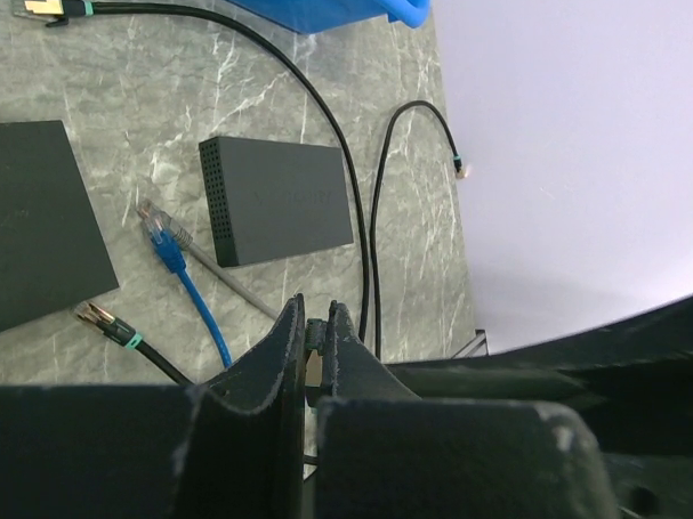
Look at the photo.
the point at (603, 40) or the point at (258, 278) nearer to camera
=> The point at (258, 278).
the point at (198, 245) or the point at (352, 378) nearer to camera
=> The point at (352, 378).
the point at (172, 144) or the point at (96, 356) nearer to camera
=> The point at (96, 356).
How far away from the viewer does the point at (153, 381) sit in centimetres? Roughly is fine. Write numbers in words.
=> Thirty centimetres.
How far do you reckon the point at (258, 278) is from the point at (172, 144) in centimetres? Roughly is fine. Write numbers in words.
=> Thirteen centimetres.
